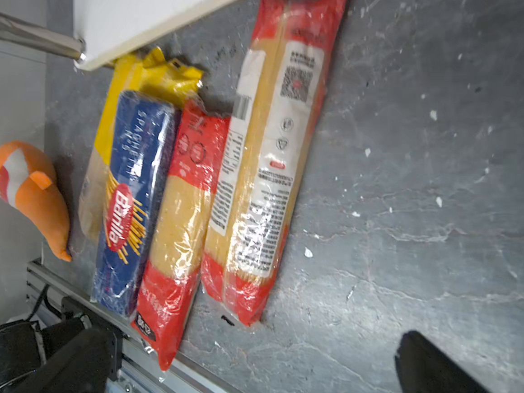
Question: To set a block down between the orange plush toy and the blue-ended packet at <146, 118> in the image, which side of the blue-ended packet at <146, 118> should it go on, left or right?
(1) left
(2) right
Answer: (1)

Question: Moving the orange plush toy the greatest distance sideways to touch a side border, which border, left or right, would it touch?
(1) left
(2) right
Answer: (2)

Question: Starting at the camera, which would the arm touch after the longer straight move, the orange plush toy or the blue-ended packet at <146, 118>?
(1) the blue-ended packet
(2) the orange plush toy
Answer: (2)

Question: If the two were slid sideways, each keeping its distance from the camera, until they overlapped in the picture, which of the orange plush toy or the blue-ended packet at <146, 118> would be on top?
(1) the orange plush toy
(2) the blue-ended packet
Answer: (2)

